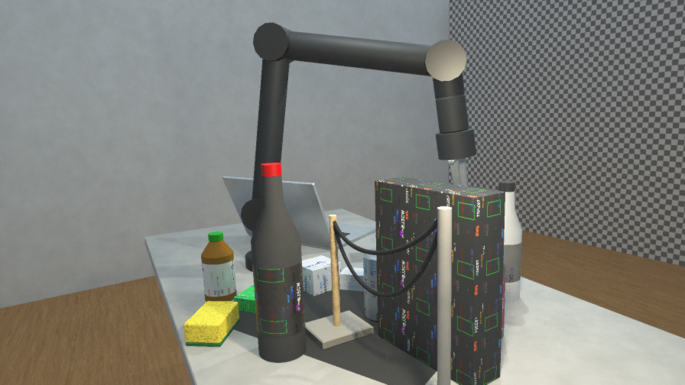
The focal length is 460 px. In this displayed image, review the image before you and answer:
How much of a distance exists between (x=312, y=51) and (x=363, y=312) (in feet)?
1.828

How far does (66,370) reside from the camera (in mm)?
2393

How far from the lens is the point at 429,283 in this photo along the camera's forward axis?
0.653 metres

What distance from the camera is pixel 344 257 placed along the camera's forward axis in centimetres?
73.1

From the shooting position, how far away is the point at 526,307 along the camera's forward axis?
0.864 m

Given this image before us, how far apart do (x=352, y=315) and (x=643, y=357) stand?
1.478ft

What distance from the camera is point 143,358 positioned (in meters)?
2.487

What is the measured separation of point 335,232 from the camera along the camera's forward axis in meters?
0.748

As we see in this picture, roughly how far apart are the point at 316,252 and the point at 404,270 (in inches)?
22.64

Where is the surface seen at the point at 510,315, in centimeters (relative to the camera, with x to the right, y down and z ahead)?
(30.4, 22.3, 83.2)

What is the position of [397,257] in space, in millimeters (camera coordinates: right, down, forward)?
(85, 100, 704)

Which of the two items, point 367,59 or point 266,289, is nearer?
point 266,289

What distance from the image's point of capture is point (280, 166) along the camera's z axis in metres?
0.681

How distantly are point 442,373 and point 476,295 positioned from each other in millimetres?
109

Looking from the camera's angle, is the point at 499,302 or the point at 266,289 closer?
the point at 499,302

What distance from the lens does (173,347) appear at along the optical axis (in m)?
2.590

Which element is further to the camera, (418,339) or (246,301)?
(246,301)
